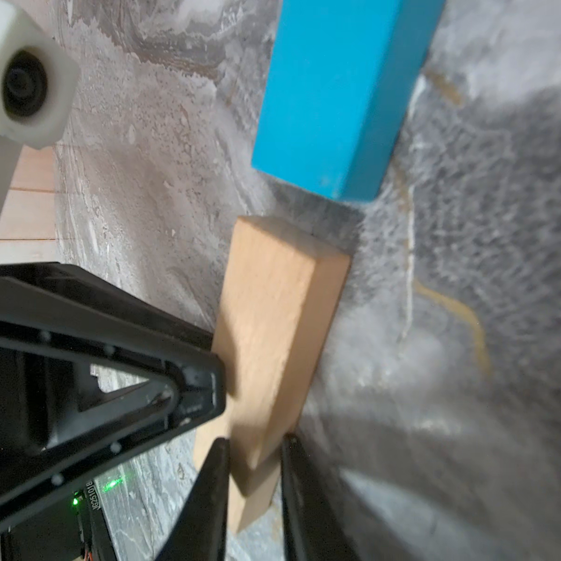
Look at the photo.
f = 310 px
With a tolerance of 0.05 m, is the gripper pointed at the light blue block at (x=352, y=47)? No
